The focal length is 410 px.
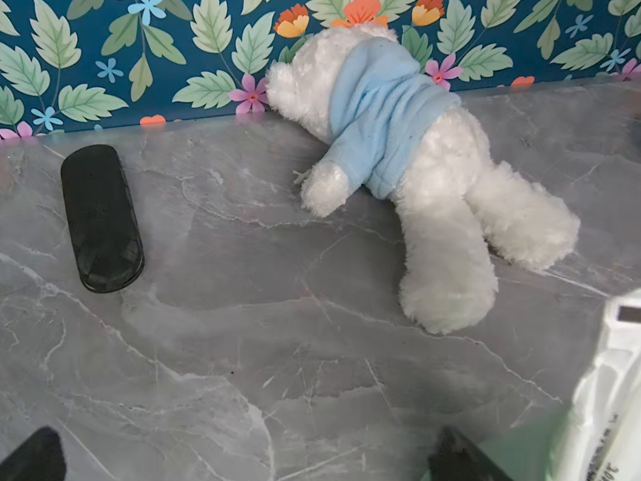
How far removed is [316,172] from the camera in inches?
14.72

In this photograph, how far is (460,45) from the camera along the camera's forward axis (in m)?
0.52

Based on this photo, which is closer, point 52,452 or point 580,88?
point 52,452

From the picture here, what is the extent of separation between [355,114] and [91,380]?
0.31m

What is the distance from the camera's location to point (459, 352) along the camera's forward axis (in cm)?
37.0

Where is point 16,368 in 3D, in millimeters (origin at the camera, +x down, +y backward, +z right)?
(99, -304, -251)

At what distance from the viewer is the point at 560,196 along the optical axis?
484mm

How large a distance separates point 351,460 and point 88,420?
0.20m

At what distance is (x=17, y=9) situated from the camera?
341 mm

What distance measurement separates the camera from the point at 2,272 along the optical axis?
0.34 metres

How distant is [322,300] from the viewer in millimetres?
376

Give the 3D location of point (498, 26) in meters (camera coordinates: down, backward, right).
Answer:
(-0.239, -0.510, 0.205)

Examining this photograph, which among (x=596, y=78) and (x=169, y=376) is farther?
(x=596, y=78)

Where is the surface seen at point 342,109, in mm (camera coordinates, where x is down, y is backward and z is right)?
(-116, -387, 18)

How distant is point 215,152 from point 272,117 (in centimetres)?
9.2

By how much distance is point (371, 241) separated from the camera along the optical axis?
1.371ft

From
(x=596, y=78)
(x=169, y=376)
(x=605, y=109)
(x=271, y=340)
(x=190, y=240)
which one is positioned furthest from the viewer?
(x=596, y=78)

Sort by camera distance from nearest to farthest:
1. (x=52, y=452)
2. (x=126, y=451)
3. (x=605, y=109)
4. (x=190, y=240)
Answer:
(x=52, y=452), (x=126, y=451), (x=190, y=240), (x=605, y=109)

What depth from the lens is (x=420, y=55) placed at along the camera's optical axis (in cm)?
50.6

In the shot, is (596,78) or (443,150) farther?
(596,78)

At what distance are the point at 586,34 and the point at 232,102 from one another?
1.481ft

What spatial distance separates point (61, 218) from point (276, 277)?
23.0 cm

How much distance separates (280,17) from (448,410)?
1.254 ft
